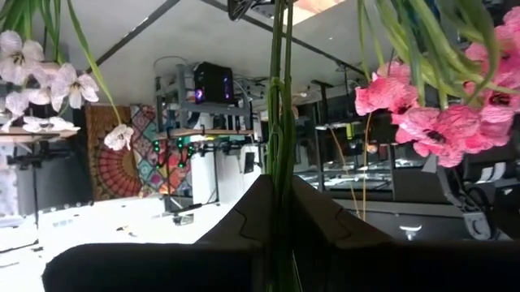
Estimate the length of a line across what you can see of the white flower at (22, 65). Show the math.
Real span ≈ 3.2 cm
Edges: (22, 41), (22, 83)
Apparent span = 83 - 41 = 42 px
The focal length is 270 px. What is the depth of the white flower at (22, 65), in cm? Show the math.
Distance = focal length · real span / apparent span = 270 · 3.2 / 42 = 20.6 cm
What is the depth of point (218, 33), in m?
2.453
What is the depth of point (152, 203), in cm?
427.9
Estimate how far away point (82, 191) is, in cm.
371.4
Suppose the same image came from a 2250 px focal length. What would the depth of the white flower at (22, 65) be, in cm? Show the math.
Distance = focal length · real span / apparent span = 2250 · 3.2 / 42 = 171.4 cm
